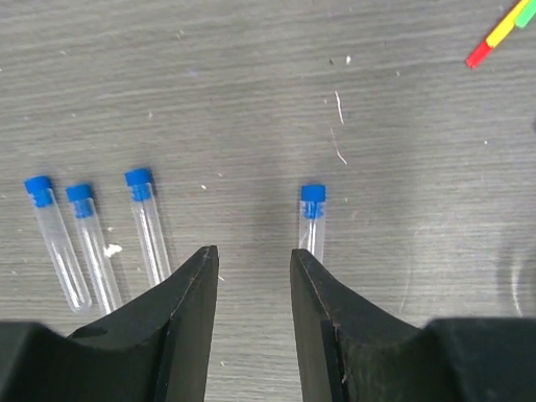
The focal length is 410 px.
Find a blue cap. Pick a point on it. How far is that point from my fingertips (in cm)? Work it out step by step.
Where the fingertips would meet: at (253, 257), depth ~ 14.9 cm
Blue cap: at (39, 187), depth ~ 23.7 cm
Forward = object depth - fingertip depth = 23.7 - 14.9 = 8.8 cm
Right of the fingertips ~ -12.6 cm
Down from the fingertips ~ -3.0 cm
Total distance = sqrt(forward**2 + right**2 + down**2) = sqrt(8.8**2 + (-12.6)**2 + (-3.0)**2) = 15.7 cm
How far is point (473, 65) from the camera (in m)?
0.20
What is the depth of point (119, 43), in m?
0.23
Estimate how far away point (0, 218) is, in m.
0.25
